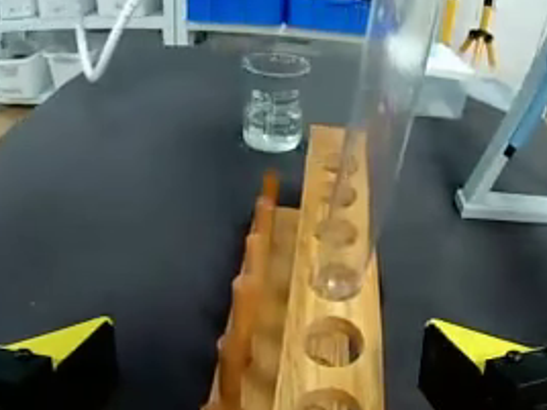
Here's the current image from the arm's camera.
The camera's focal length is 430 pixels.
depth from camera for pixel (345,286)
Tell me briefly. Approximately 0.156 m.
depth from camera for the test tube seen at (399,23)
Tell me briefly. Approximately 0.104 m.
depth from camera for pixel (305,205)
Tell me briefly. Approximately 0.209 m.
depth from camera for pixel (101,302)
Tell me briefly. Approximately 0.254 m.
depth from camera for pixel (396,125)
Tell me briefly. Approximately 0.119 m.
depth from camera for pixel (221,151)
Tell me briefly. Approximately 0.412 m.
